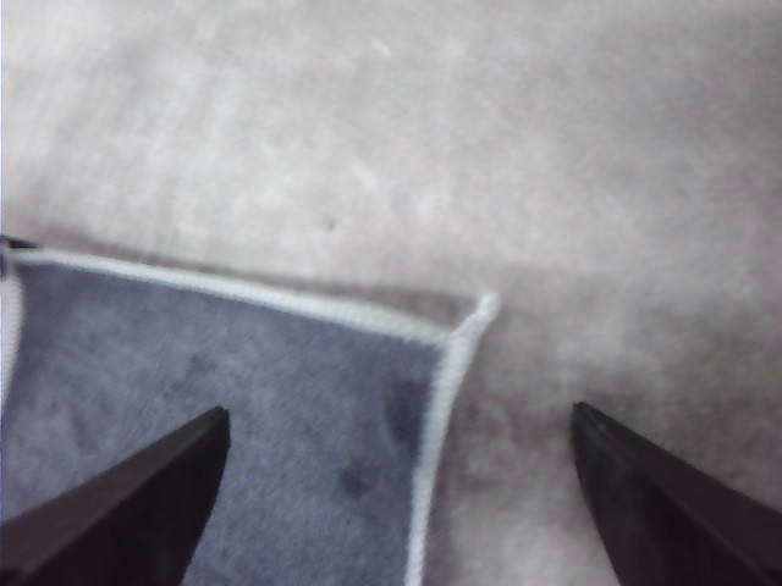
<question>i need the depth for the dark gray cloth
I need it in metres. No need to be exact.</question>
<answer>Approximately 0.16 m.</answer>
